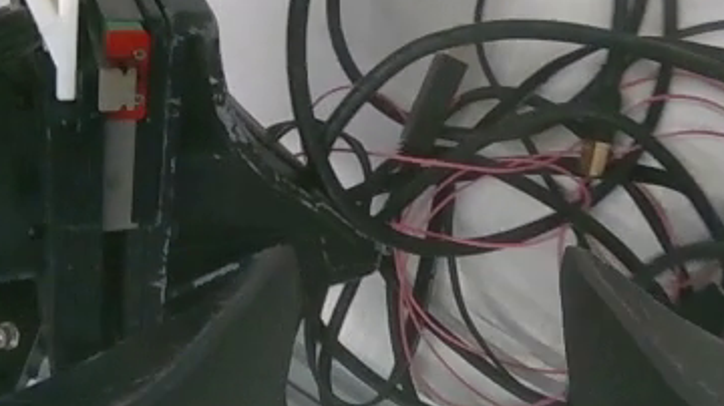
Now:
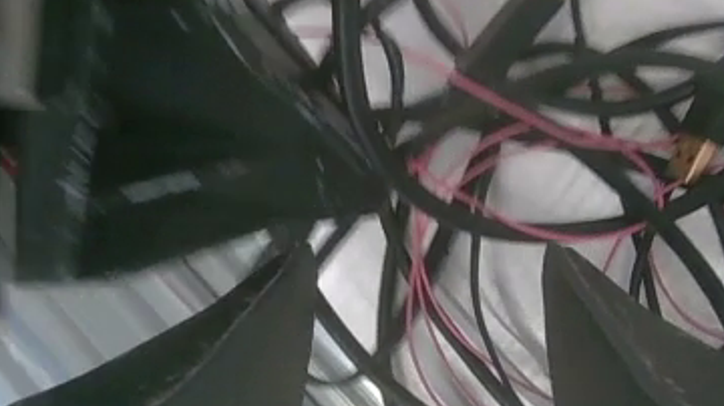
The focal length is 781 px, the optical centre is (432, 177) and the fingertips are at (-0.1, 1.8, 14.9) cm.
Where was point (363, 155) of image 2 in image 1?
[351, 226]
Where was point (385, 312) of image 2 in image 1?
[397, 343]
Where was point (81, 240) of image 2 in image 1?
[163, 317]
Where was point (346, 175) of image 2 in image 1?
[344, 245]
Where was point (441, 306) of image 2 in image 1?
[436, 320]
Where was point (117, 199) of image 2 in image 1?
[186, 287]
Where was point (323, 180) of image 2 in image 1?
[327, 251]
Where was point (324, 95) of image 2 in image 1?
[316, 188]
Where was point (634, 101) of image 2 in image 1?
[546, 116]
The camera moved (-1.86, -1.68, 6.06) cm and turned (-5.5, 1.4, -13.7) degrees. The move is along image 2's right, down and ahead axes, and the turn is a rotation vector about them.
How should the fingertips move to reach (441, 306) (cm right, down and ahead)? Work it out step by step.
In image 1: (436, 320)
Lens distortion: small
Without the rotation = (436, 320) rotated by (5.5, -1.4, 13.7) degrees = (392, 239)
Parallax in y = 239 − 306 = -67 px
Pixels from centre = 239 − 177 = 62 px
Depth = (focal length × move down − pixels from centre × move ahead) ÷ parallax = (781 × (-1.68) − 62 × 6.06) ÷ (-67) = (-1312.08 − 375.72) ÷ (-67) = -1687.8 ÷ (-67) = 25.2 cm
Right of the camera = (x − centre x) × depth ÷ focal length = (441 − 432) × 25.2 ÷ 781 = 0.3 cm
Down from the camera = (y − centre y) × depth ÷ focal length = (306 − 177) × 25.2 ÷ 781 = 4.2 cm
Offset = (right, down, depth) − fingertips = (0.3, 4.2, 25.2) − (-0.1, 1.8, 14.9) = (0.4, 2.4, 10.3) cm
Is that point where the fingertips would close? no
